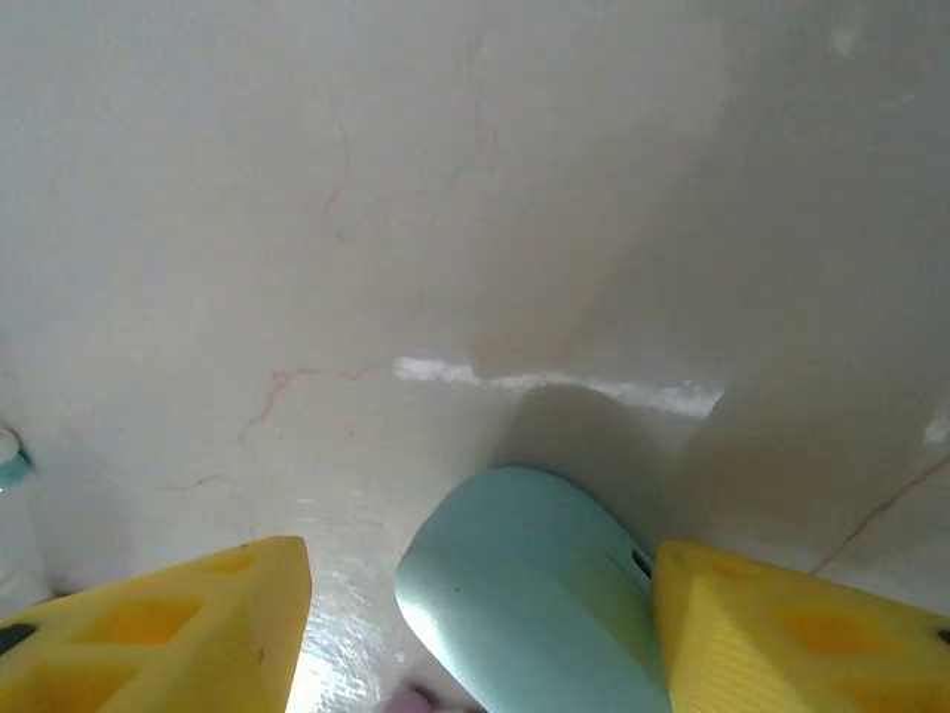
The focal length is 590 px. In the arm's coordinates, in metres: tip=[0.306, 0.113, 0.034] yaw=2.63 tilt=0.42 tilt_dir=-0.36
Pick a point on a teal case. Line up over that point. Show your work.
Teal case: pixel (521, 593)
Where the gripper would land: (480, 565)
Offset right in the image ≈ 0.009 m
Offset up in the image ≈ 0.005 m, after correcting for the viewing angle (in raw pixels, the point is below the landing spot)
Image right, in the arm's axes = (cos(yaw), sin(yaw)) = (cos(2.63), sin(2.63)) = (-0.872, 0.490)
Image up, in the arm's axes = (-sin(yaw), cos(yaw)) = (-0.490, -0.872)
Move = offset right * image right + offset up * image up = 0.009 * (-0.872, 0.490) + 0.005 * (-0.490, -0.872) = (-0.010, 0.000) m
New position = tip + move = (0.306, 0.113) + (-0.010, 0.000) = (0.296, 0.113) m
Distance to move = sqrt((-0.010)^2 + 0.000^2) = 0.010 m
Lined up before moving (within 0.02 m)? 0.010 < 0.02, so yes
